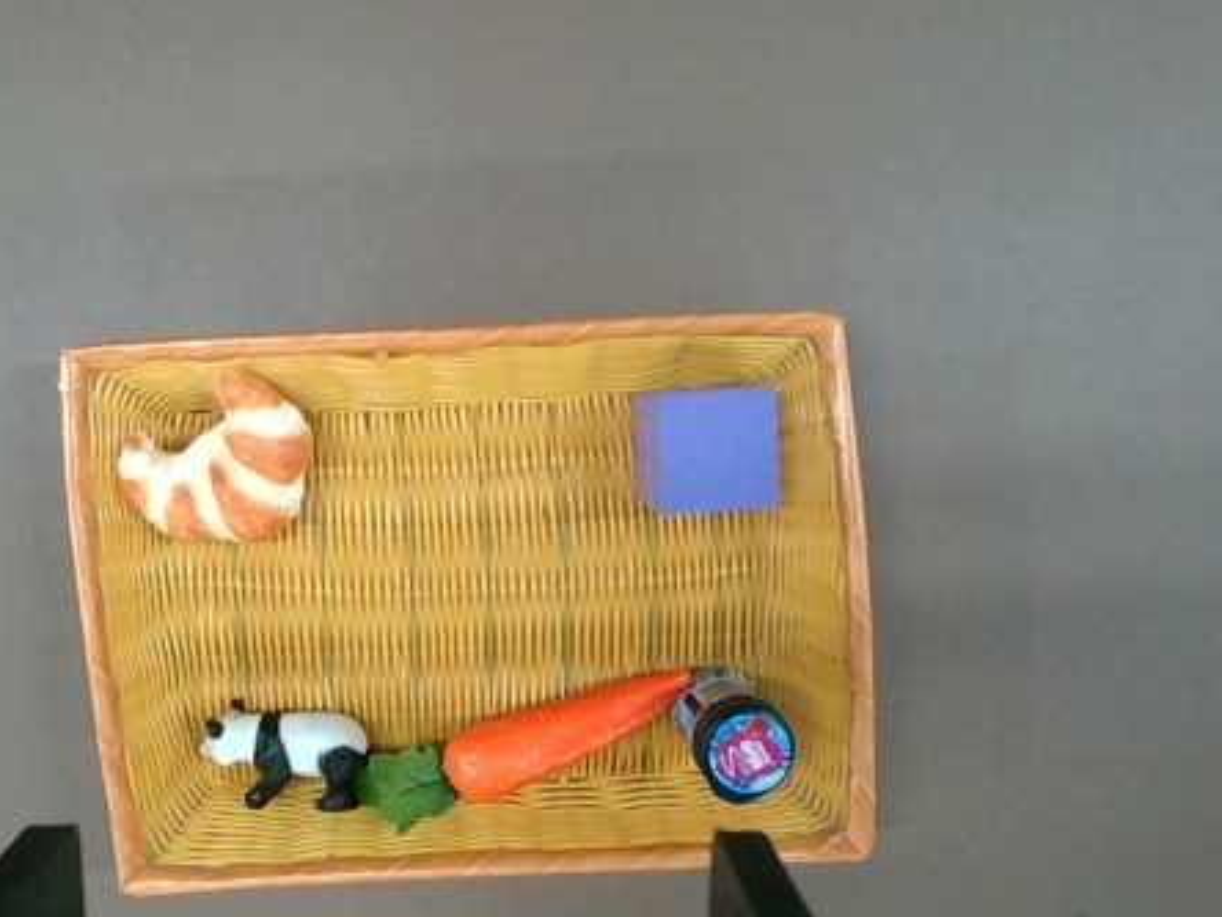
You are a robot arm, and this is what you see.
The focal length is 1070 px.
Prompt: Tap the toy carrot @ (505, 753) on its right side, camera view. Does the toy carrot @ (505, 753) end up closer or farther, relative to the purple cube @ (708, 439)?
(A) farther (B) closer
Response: (A) farther

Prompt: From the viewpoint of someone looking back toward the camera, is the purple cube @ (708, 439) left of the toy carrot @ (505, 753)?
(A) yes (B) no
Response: (A) yes

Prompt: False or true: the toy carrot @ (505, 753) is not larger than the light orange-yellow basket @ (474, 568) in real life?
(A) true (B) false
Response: (A) true

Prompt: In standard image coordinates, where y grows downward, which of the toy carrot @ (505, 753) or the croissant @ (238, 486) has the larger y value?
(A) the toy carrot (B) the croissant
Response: (A) the toy carrot

